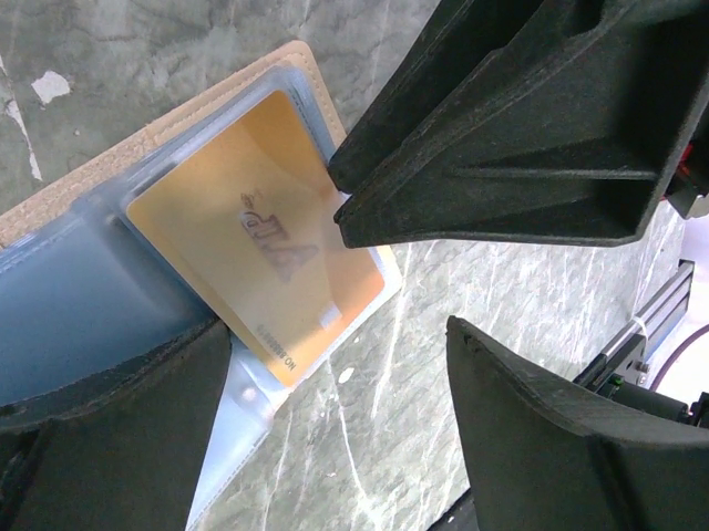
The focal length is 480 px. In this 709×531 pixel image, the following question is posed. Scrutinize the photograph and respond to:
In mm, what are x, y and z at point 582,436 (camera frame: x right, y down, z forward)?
(30, 22, 62)

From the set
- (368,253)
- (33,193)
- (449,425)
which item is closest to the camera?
(33,193)

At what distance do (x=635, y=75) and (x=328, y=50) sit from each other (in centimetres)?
9.4

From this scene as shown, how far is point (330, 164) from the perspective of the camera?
0.147m

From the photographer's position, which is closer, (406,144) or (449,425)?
(406,144)

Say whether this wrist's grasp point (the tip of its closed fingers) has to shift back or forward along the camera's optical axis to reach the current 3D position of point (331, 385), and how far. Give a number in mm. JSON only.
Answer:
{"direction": "forward", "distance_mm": 46}

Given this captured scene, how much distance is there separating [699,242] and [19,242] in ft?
2.304

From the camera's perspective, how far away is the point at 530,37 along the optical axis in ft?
0.316

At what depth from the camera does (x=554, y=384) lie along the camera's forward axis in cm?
9.2

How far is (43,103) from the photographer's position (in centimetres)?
10.9

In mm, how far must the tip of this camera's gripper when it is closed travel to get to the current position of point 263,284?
25

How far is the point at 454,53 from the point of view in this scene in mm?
127

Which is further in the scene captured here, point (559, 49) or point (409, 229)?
point (409, 229)

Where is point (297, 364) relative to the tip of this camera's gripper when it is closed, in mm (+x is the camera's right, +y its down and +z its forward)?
(-13, 16, 17)

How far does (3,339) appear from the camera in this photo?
11.1 cm

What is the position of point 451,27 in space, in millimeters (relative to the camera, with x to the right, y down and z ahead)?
(25, -61, 122)

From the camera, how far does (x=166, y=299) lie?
0.443 feet

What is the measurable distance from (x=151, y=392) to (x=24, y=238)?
52mm

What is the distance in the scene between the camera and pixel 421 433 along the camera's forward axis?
0.822ft

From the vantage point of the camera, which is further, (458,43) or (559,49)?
(458,43)

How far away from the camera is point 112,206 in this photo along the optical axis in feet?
0.401

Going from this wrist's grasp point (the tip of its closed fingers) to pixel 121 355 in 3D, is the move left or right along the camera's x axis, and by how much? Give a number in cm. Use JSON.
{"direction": "left", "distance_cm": 5.7}

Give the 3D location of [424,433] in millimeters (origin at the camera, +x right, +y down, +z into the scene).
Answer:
(37, 89, 253)

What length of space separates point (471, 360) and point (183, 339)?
7.2 cm

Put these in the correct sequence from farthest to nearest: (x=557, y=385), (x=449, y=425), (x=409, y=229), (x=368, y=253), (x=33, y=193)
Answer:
(x=449, y=425)
(x=368, y=253)
(x=409, y=229)
(x=33, y=193)
(x=557, y=385)

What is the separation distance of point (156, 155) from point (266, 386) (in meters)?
0.085

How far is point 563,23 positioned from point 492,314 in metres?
0.201
